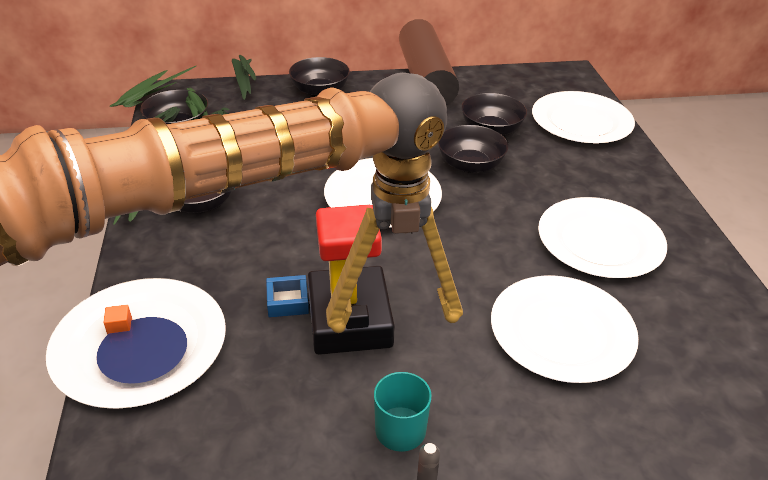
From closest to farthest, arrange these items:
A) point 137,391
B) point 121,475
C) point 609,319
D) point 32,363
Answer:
point 121,475 → point 137,391 → point 609,319 → point 32,363

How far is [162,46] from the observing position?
3084 mm

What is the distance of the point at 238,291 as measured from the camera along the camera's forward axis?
1370 mm

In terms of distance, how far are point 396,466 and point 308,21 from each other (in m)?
2.412

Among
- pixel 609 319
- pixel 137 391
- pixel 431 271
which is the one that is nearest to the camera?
pixel 137 391

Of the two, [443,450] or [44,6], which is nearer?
[443,450]

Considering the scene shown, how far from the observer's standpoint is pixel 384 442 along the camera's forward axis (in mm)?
1107

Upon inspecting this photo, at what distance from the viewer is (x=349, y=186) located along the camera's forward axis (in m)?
1.625

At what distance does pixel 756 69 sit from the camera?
3.585 meters

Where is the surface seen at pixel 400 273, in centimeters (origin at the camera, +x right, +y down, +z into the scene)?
(3.2, 6.6, 141.8)

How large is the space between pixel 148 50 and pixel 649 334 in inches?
99.10

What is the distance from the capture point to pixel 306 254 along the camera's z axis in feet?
4.775

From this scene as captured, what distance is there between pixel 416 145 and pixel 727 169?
2.772m

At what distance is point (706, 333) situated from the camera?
1312 mm

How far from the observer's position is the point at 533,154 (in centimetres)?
175.4

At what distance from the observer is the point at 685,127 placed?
11.154 feet

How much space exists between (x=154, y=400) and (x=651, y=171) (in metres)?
1.216

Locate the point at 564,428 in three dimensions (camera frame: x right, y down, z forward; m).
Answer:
(0.287, 0.299, 1.148)

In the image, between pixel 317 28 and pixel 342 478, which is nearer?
pixel 342 478

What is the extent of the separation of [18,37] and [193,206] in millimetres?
1996

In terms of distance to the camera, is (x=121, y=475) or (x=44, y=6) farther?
(x=44, y=6)

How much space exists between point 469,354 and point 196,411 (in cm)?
46.7

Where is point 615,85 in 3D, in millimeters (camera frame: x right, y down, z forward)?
(1130, -754, 3529)
